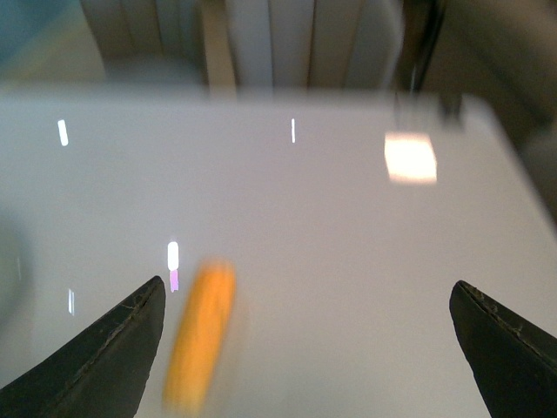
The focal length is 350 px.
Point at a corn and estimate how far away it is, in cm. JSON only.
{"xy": [201, 334], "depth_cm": 34.2}
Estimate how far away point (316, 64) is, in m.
0.978
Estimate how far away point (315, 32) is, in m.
0.941
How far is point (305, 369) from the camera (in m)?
0.371
